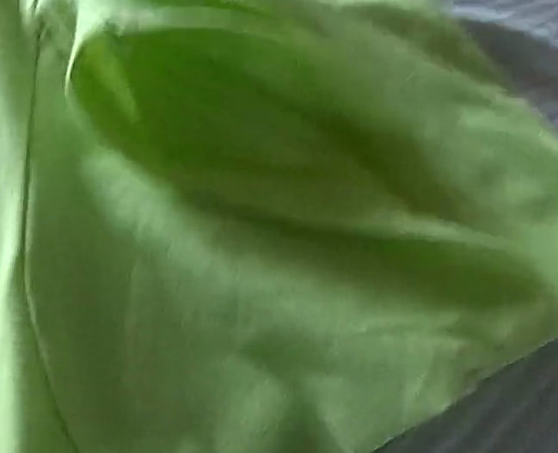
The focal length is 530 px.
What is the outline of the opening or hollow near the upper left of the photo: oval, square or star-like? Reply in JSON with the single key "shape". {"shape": "oval"}
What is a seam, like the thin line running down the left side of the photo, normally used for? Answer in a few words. joining pieces of fabric
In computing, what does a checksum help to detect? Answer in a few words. errors or changes in data
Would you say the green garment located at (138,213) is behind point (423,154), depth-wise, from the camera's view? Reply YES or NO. NO
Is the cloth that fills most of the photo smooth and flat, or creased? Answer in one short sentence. It is creased, with loose folds.
